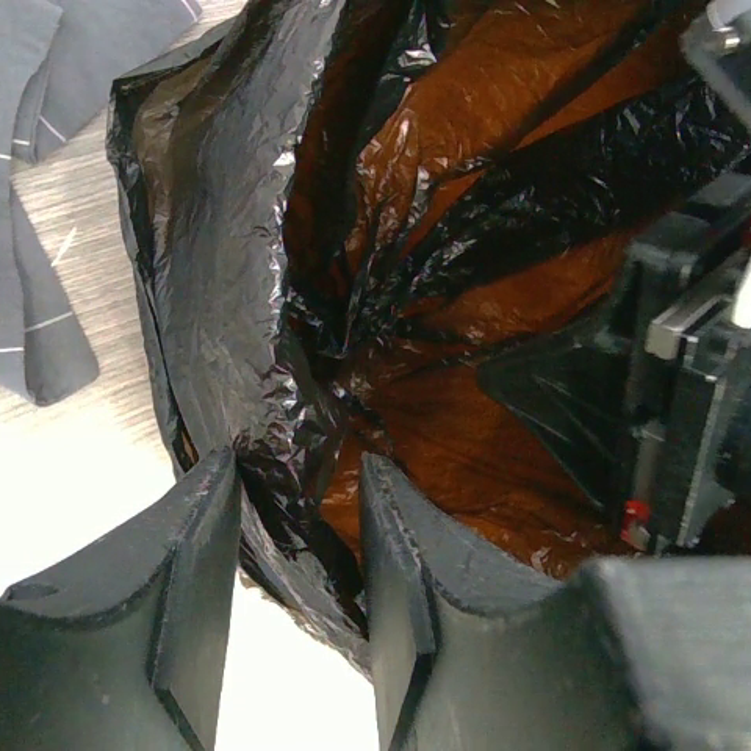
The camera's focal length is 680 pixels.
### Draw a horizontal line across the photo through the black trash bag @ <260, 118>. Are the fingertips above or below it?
below

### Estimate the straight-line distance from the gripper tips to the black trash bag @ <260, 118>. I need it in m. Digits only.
0.071

